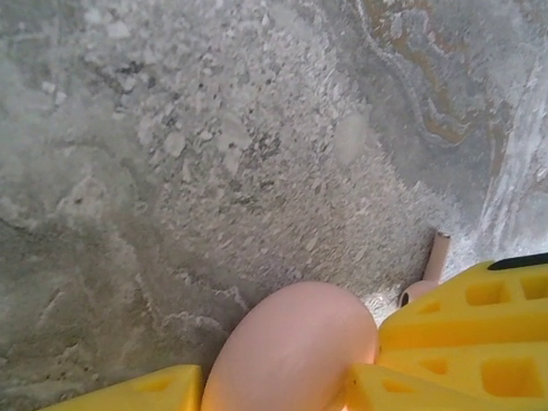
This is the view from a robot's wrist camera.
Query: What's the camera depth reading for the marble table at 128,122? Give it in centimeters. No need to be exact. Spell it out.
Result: Seven centimetres.
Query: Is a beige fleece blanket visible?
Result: No.
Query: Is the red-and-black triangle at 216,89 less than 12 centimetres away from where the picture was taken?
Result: Not in frame.
